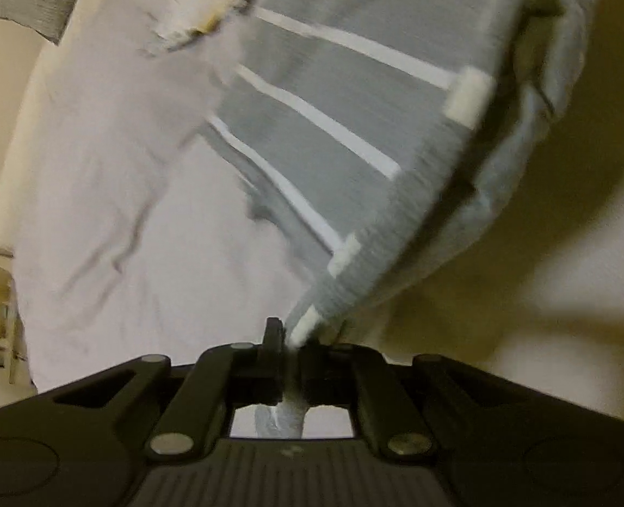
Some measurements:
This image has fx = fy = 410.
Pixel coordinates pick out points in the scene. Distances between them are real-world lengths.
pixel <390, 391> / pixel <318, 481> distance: 3.1cm
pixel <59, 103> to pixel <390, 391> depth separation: 82.2cm
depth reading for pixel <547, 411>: 6.5cm
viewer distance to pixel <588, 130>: 15.7cm
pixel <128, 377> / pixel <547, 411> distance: 8.8cm
